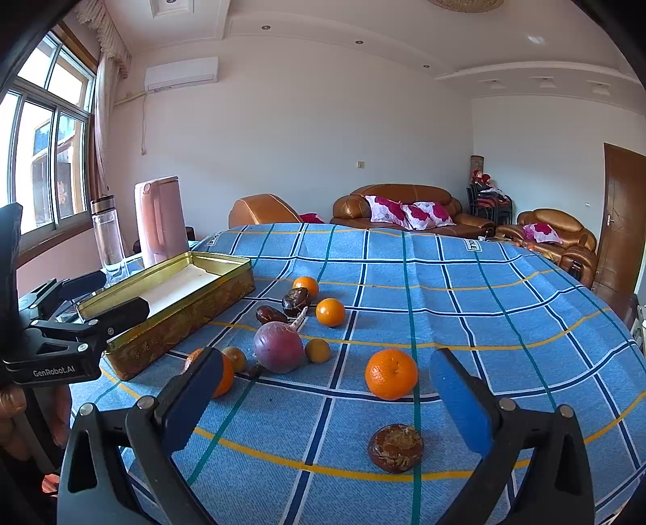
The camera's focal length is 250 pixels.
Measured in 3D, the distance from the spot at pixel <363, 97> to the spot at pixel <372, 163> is 92.1 centimetres.
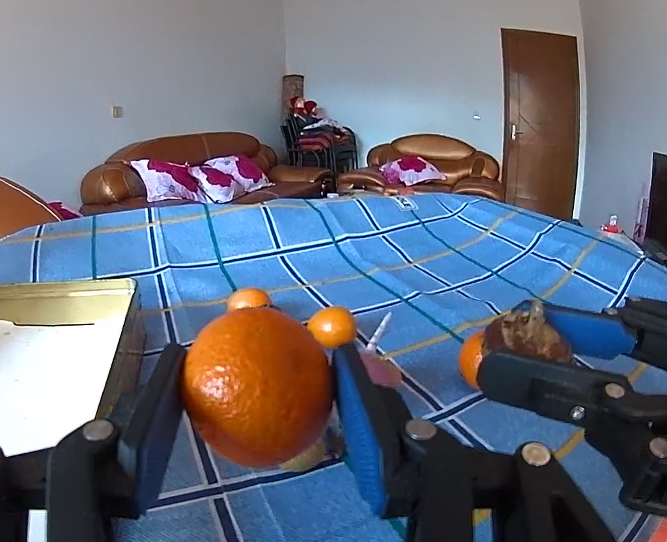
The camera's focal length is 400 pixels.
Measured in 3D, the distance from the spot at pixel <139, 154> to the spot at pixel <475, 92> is 340.3 centimetres.
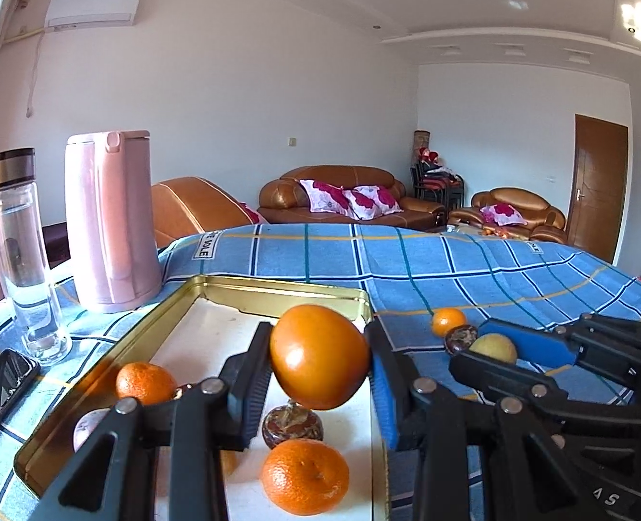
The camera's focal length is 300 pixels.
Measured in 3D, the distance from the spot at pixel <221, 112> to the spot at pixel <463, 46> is 333.6 centimetres.
